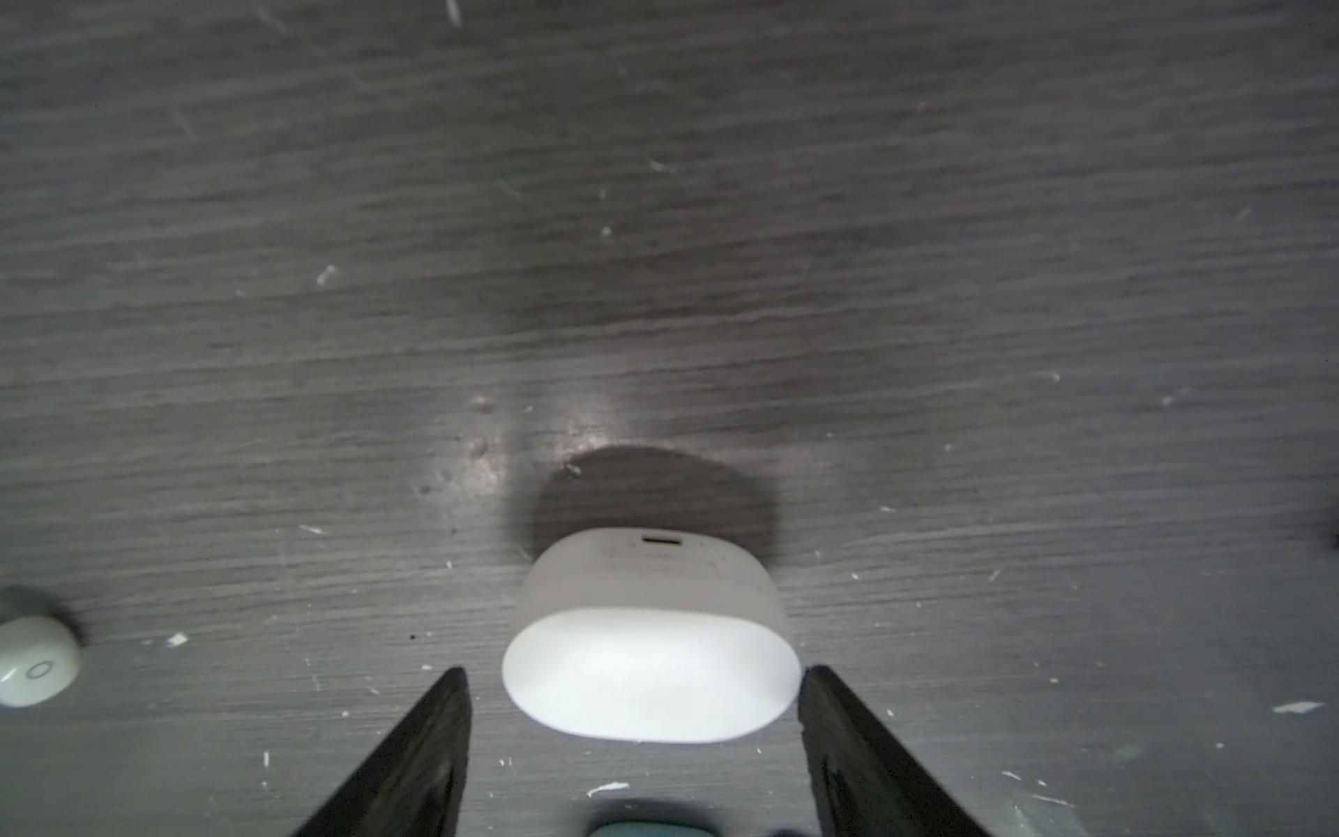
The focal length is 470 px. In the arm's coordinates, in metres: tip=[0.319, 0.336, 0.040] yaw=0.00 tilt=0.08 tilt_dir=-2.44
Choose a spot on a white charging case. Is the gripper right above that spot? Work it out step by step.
White charging case: at (648, 646)
Spot straight below the gripper: (641, 591)
Error right in the picture: about 0.003 m
Error up in the picture: about 0.015 m (measured in the arm's xy plane; from this camera angle, the point appears below the landing spot)
Picture right, in the arm's axes = (cos(yaw), sin(yaw)) = (cos(0.00), sin(0.00)) = (1.000, 0.000)
Picture up, in the arm's axes = (-sin(yaw), cos(yaw)) = (0.000, 1.000)
Move = error right * picture right + error up * picture up = 0.003 * (1.000, 0.000) + 0.015 * (0.000, 1.000) = (0.003, 0.015) m
Target = tip + move = (0.319, 0.336) + (0.003, 0.015) = (0.322, 0.351) m
Distance to move = sqrt(0.003^2 + 0.015^2) = 0.015 m
Lined up (within 0.02 m)? 0.015 < 0.02, so yes
